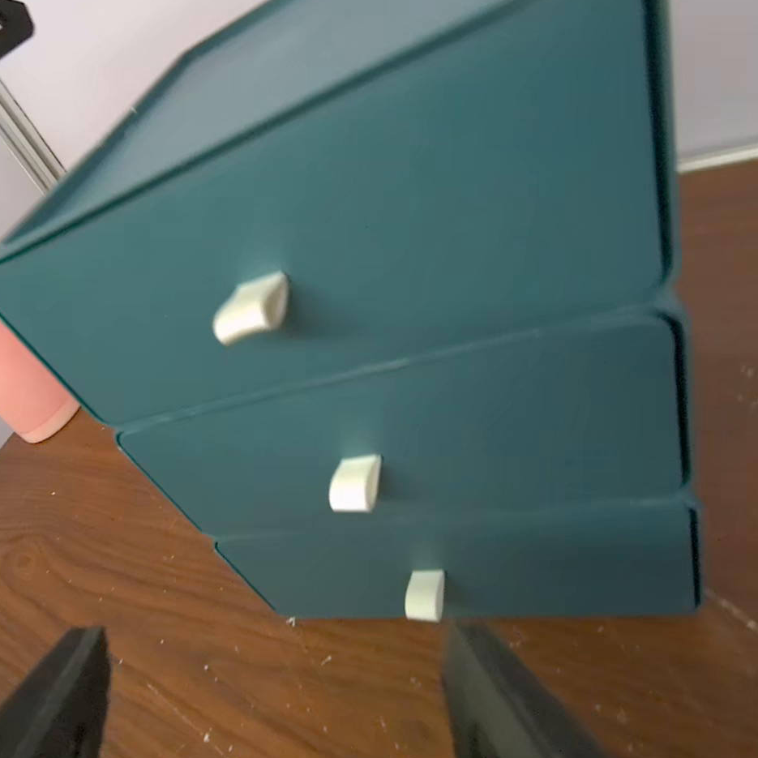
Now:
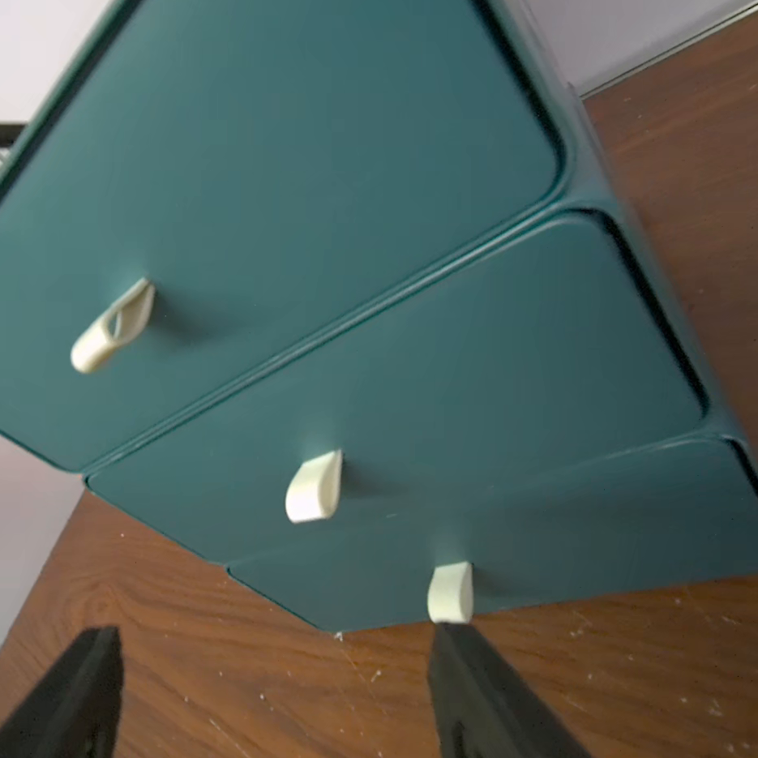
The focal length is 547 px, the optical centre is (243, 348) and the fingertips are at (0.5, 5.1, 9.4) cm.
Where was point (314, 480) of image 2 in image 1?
[359, 477]
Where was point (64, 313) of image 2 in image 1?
[191, 284]
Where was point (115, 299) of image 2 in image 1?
[247, 283]
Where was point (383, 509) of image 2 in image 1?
[394, 513]
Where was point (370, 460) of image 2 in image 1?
[402, 469]
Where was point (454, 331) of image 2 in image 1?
[518, 387]
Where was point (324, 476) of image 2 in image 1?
[368, 475]
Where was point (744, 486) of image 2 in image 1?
[686, 545]
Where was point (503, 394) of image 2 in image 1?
[535, 442]
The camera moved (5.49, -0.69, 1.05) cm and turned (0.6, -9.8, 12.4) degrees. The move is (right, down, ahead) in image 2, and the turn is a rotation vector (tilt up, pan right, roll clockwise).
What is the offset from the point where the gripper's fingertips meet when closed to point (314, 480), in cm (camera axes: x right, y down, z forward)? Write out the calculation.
Same point in image 1: (359, 477)
Lens distortion: small
With the camera's turn undone = (359, 477) rotated by (-0.6, 9.8, -12.4) degrees = (489, 451)
Parallax in x = 489 - 314 = 175 px
Pixels from centre = 489 - 243 = 246 px
Depth = (focal length · move right - pixels from centre · move ahead) / parallax = (547 · 5.49 - 246 · 1.05) / 175 = (3003.03 - 258.3) / 175 = 2744.73 / 175 = 15.7 cm
Right of the camera ≈ 2.0 cm
Down from the camera ≈ 3.5 cm
Offset = (right, down, depth) - fingertips = (2.0, 3.5, 15.7) - (0.5, 5.1, 9.4) = (1.5, -1.6, 6.3) cm
Between the fingers? no
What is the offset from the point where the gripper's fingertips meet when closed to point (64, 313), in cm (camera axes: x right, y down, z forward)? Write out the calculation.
Same point in image 1: (191, 284)
Lens distortion: small
With the camera's turn undone = (191, 284) rotated by (-0.6, 9.8, -12.4) degrees = (272, 293)
Parallax in x = 272 - 64 = 208 px
Pixels from centre = 272 - 243 = 29 px
Depth = (focal length · move right - pixels from centre · move ahead) / parallax = (547 · 5.49 - 29 · 1.05) / 208 = (3003.03 - 30.45) / 208 = 2972.58 / 208 = 14.3 cm
Right of the camera = (x - centre x) · depth / focal length = (64 - 243) · 14.3 / 547 = -4.7 cm
Down from the camera = (y - centre y) · depth / focal length = (313 - 348) · 14.3 / 547 = -0.9 cm
Offset = (right, down, depth) - fingertips = (-4.7, -0.9, 14.3) - (0.5, 5.1, 9.4) = (-5.2, -6.0, 4.9) cm
Between the fingers? no
